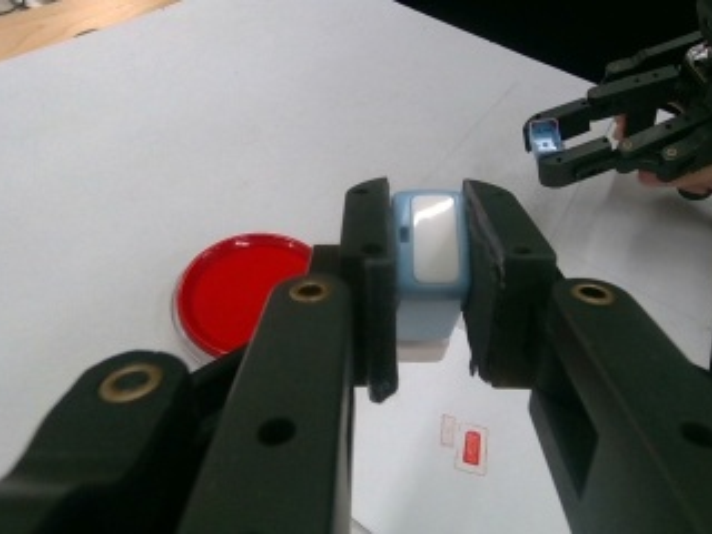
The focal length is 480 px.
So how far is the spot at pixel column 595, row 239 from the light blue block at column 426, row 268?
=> 25.9 cm
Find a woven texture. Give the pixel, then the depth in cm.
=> Not in this picture
